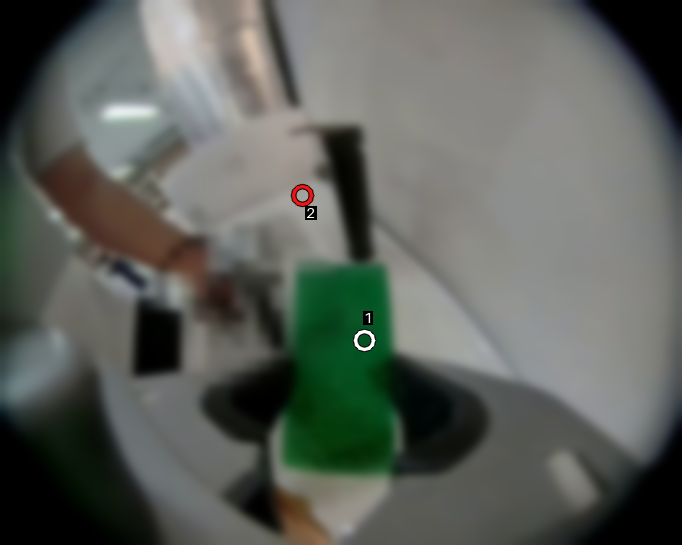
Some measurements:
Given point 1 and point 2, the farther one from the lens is point 2.
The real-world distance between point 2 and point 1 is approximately 44.6 cm.
